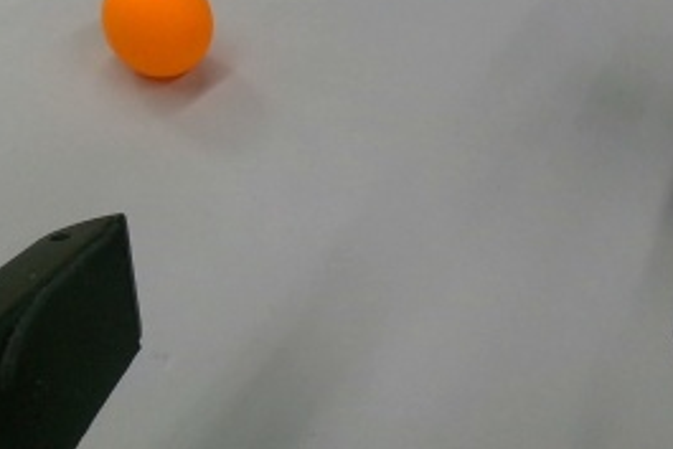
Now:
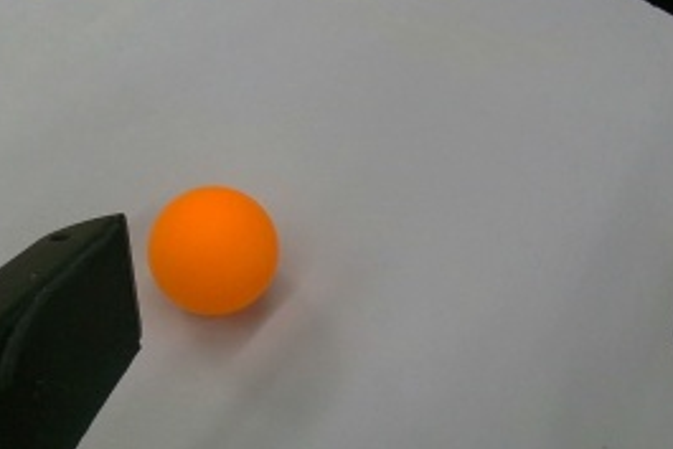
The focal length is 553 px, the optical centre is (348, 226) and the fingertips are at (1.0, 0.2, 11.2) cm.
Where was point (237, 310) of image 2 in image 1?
[178, 74]
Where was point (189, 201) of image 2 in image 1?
out of view
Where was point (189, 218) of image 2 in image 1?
out of view
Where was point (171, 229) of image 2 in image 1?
out of view
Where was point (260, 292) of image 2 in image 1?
[200, 58]
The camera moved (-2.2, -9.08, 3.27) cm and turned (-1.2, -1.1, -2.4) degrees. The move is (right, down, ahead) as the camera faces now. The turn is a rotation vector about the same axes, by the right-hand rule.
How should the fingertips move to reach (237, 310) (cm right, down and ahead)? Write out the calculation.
Match in image 1: (178, 74)
Lens distortion: small
Corrected for the turn = (178, 74) rotated by (1.2, 1.1, 2.4) degrees = (195, 56)
Disparity in y = 56 - 310 = -254 px
Pixels from centre = 56 - 226 = -170 px
Depth = (focal length × move down - pixels from centre × move ahead) / disparity = (553 × (-9.08) - (-170) × 3.27) / (-254) = (-5021.24 - (-555.9)) / (-254) = -4465.34 / (-254) = 17.6 cm
Right of the camera = (x - centre x) × depth / focal length = (237 - 348) × 17.6 / 553 = -3.5 cm
Down from the camera = (y - centre y) × depth / focal length = (310 - 226) × 17.6 / 553 = 2.7 cm
Offset = (right, down, depth) - fingertips = (-3.5, 2.7, 17.6) - (1.0, 0.2, 11.2) = (-4.5, 2.5, 6.4) cm
Would the fingertips close on that exact spot? no
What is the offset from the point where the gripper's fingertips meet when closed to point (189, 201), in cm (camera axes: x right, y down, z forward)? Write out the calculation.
Match in image 1: out of view, so can't triangulate
Estimated depth ≈ 16.5 cm
Right of the camera = (x - centre x) × depth / focal length = (189 - 348) × 16.5 / 553 = -4.7 cm
Down from the camera = (y - centre y) × depth / focal length = (201 - 226) × 16.5 / 553 = -0.7 cm
Offset = (right, down, depth) - fingertips = (-4.7, -0.7, 16.5) - (1.0, 0.2, 11.2) = (-5.7, -0.9, 5.3) cm
Would the fingertips close on that exact spot? no
